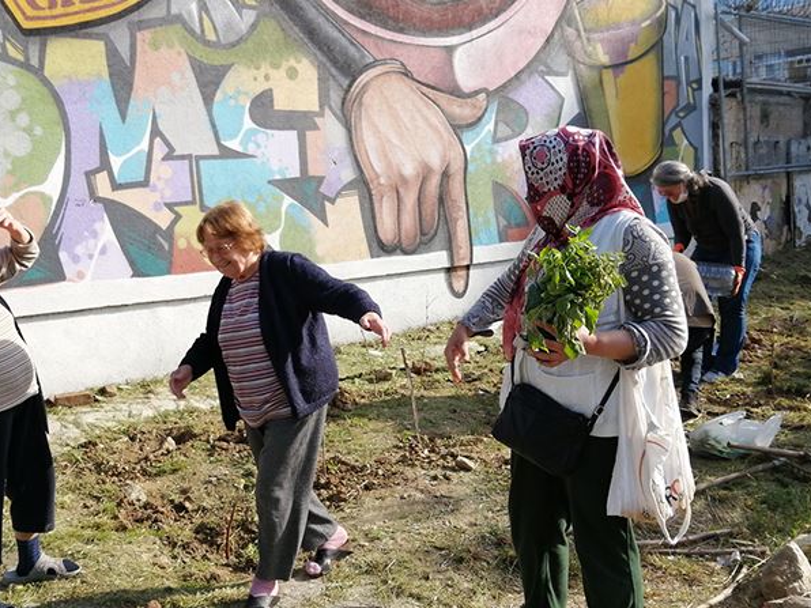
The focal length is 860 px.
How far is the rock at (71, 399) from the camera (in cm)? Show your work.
Edges: (52, 402), (95, 397)
Real size ≈ 33.6 cm
Size in the image = √((95 - 52)² + (402 - 397)²) = 43 px
Depth = focal length × real size / size in the image = 860 × 33.6 / 43 = 672.0 cm
